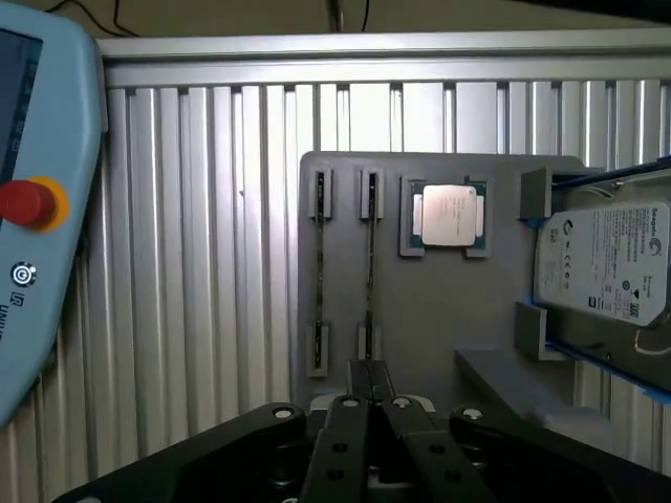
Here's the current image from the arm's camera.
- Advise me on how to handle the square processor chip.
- Hold it by its edges
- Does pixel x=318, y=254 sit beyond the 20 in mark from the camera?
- Nope.
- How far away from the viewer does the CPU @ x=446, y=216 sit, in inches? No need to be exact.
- 11 in.
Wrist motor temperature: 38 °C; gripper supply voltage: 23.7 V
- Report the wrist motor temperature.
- 38 °C
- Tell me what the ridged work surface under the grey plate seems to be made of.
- It seems to be made of metal, probably aluminium.
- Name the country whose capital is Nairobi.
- Kenya
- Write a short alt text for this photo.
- A robot gripper reaches over a grey fixture holding computer parts on a ridged metal table.
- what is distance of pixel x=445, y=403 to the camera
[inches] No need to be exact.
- 12 in.
